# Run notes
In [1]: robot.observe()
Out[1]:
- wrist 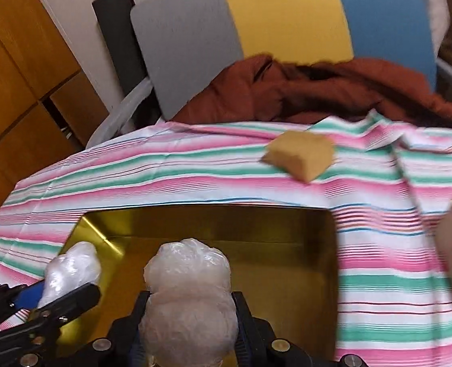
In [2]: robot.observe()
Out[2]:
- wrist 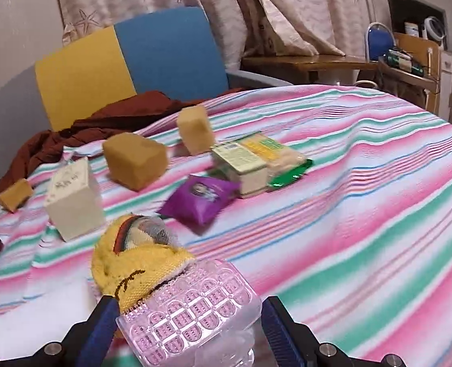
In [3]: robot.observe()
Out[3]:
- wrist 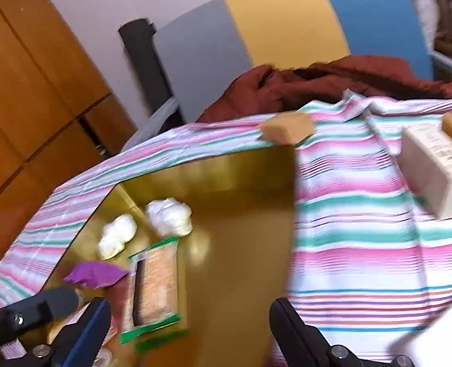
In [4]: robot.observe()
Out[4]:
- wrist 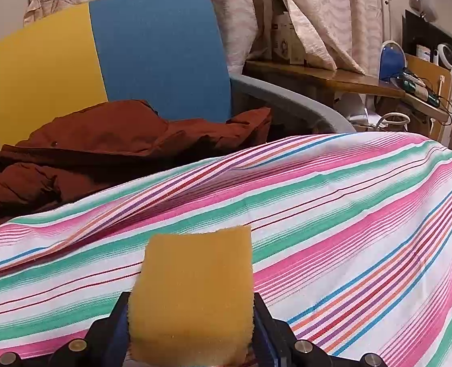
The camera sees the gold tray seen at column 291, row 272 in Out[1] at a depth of 0.19 m.
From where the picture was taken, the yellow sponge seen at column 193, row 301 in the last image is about 0.09 m away.
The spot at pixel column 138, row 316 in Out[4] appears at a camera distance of 0.08 m.
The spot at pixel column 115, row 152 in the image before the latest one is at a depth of 1.26 m.
